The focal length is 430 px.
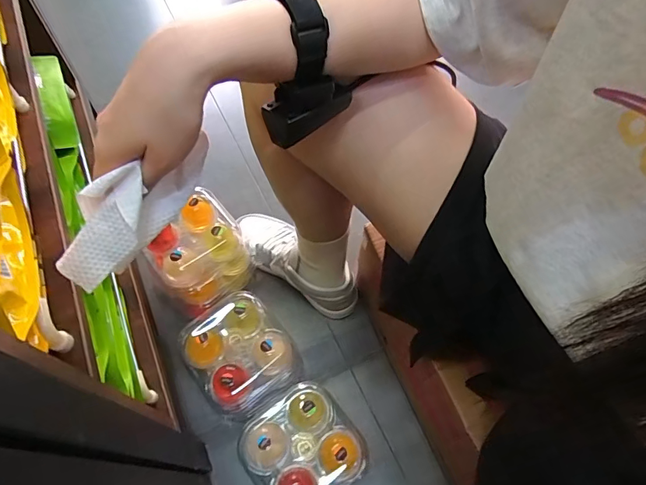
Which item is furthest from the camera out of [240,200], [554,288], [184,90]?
[240,200]

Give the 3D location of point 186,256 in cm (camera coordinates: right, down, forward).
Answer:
(-19.5, 2.0, 61.1)

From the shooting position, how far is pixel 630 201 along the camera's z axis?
0.248 meters

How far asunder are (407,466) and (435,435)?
0.065 metres

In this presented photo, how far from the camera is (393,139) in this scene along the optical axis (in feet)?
1.266

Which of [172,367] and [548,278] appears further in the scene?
[172,367]

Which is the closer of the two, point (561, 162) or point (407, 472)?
point (561, 162)

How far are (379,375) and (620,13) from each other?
0.560 m

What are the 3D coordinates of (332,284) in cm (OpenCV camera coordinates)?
(1.4, 6.3, 64.1)

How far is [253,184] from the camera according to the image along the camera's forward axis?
846 mm

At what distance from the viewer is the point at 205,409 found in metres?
0.630

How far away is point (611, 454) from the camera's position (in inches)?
12.49

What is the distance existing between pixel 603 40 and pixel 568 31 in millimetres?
20

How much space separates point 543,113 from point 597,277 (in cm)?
11.3

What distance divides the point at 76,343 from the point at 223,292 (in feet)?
1.116

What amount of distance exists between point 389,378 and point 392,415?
0.055 metres

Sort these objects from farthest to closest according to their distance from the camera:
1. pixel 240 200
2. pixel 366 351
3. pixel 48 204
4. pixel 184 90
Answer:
pixel 240 200 > pixel 366 351 > pixel 48 204 > pixel 184 90

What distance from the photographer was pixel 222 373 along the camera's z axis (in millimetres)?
575

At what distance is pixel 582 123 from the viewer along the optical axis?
25.4 cm

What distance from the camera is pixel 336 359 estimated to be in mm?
676

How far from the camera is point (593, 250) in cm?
28.0

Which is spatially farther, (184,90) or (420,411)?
(420,411)

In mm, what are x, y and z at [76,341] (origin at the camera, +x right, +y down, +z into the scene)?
(-193, 77, 333)
